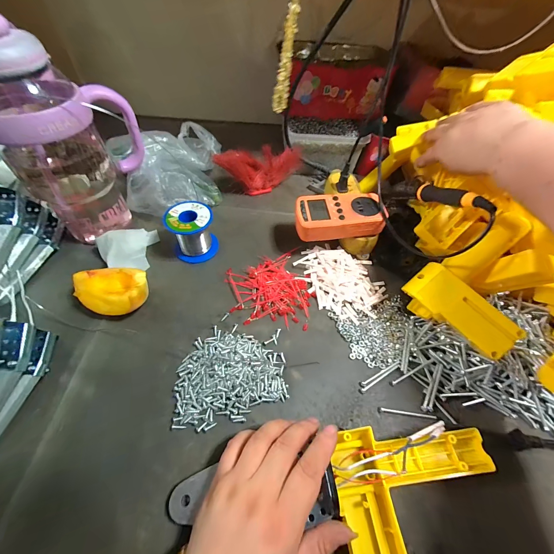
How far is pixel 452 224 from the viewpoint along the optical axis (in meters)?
0.353

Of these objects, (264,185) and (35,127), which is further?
(264,185)

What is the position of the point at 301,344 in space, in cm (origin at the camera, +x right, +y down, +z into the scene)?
(3.1, 8.5, 32.5)

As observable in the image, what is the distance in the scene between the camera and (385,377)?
0.304 m

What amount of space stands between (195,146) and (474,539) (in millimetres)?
637

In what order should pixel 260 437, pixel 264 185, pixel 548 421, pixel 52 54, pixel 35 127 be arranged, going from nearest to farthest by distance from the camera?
pixel 260 437 → pixel 35 127 → pixel 548 421 → pixel 264 185 → pixel 52 54

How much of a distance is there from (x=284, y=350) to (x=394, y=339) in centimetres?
14.2

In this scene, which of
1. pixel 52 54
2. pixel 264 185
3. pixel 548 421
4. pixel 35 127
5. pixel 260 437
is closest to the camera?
pixel 260 437

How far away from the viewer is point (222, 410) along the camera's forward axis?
27.3 centimetres

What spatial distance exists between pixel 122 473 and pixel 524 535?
0.367 m

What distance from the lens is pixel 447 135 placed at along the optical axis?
329 mm

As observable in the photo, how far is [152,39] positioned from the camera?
51.2cm

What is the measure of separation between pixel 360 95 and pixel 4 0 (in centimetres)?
69.4

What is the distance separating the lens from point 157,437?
0.257 meters

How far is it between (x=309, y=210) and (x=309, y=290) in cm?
11.4

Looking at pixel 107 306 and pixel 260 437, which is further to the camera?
pixel 107 306

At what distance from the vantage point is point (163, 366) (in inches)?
11.55

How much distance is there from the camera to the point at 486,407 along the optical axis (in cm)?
28.8

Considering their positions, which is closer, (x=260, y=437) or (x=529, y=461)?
(x=260, y=437)

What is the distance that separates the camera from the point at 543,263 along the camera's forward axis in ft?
0.872

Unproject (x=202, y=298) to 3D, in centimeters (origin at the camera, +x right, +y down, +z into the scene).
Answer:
(-10.3, 3.0, 35.7)

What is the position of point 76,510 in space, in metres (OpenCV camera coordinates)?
(-0.172, 0.200, 0.222)

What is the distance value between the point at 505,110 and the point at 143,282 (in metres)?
0.454
